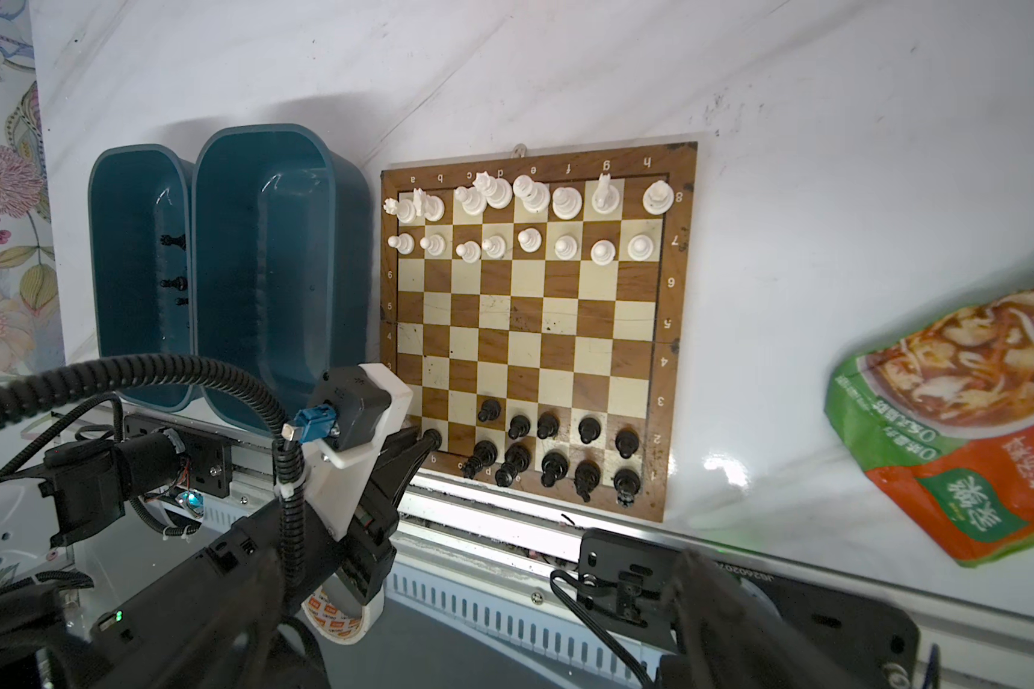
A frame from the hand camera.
Teleop here, how wide is the board so I can set the jaws (millimeters)? Return JSON.
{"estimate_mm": 237}
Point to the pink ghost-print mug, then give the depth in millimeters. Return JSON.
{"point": null, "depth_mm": null}
